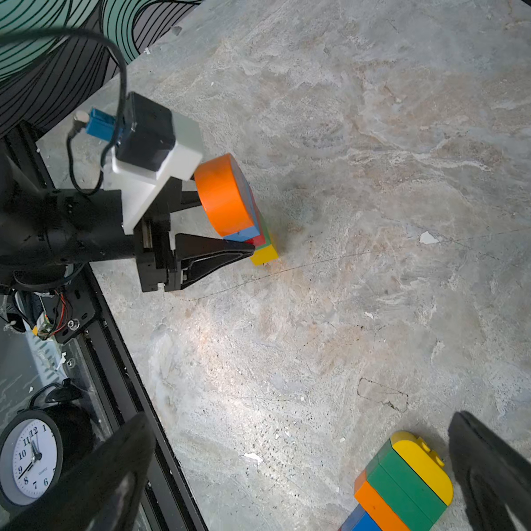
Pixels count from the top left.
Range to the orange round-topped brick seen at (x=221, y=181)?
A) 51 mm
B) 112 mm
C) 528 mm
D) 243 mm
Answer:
D)
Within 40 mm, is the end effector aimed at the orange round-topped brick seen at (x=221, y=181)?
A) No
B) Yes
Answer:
A)
